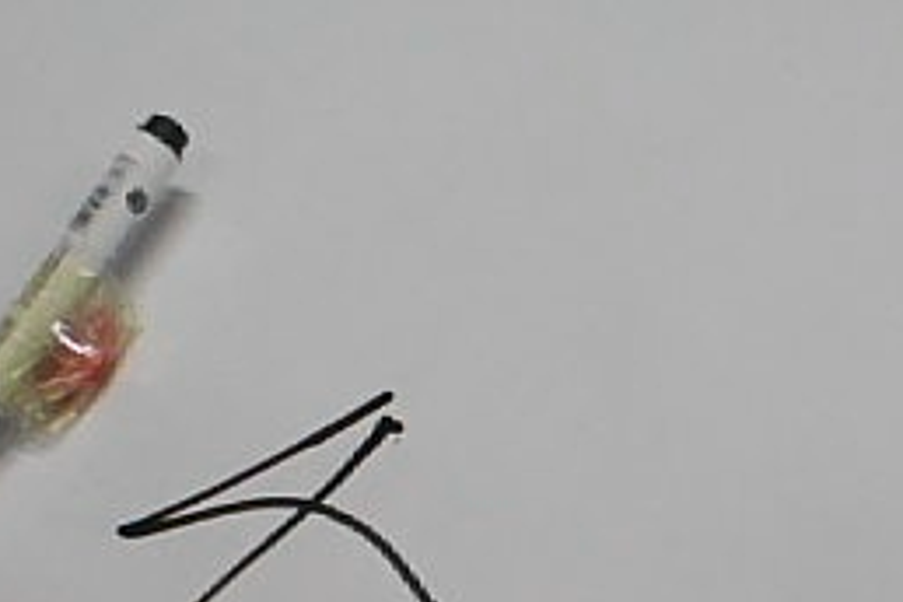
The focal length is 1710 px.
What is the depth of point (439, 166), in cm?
45.9
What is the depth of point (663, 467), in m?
0.392
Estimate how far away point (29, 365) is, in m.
0.465
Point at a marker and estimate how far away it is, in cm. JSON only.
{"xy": [54, 348], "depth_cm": 46.6}
